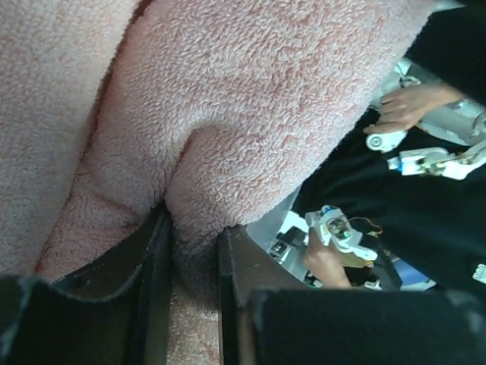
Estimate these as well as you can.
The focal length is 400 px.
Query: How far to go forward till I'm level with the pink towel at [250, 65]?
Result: roughly 0.6 centimeters
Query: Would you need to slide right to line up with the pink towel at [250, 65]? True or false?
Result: true
